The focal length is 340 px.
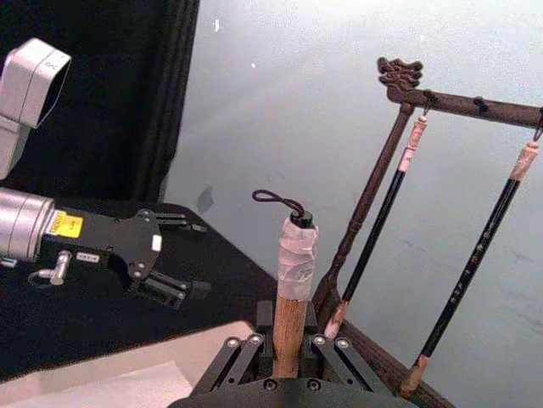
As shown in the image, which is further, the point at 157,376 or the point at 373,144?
the point at 373,144

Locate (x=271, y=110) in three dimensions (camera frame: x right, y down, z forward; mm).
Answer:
(5, -187, 664)

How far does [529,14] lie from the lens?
14.60 inches

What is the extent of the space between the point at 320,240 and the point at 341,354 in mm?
445

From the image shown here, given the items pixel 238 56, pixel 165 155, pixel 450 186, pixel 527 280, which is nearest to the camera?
pixel 527 280

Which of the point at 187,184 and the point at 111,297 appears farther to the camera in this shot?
the point at 187,184

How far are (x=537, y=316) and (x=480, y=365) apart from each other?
3.44 inches

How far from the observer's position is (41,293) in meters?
0.403

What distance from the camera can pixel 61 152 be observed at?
0.785 m

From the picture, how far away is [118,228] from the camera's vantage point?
315mm

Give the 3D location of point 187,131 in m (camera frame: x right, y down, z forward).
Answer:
(-0.219, -0.196, 0.895)

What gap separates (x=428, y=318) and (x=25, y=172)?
33.51 inches

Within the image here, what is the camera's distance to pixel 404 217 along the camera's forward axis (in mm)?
465

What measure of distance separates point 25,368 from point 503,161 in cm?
54.0

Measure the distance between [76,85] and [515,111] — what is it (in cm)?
84.3

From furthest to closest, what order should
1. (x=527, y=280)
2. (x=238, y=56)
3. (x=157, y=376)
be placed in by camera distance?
(x=238, y=56) > (x=527, y=280) > (x=157, y=376)

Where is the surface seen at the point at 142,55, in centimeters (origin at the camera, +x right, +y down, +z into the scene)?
(-32.1, -37.7, 84.1)

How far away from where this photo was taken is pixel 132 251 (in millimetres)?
303

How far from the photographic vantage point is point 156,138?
0.900 m

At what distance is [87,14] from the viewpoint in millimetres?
739

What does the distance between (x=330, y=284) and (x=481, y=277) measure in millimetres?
193

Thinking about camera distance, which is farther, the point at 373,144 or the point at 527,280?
the point at 373,144

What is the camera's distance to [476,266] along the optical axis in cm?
25.1
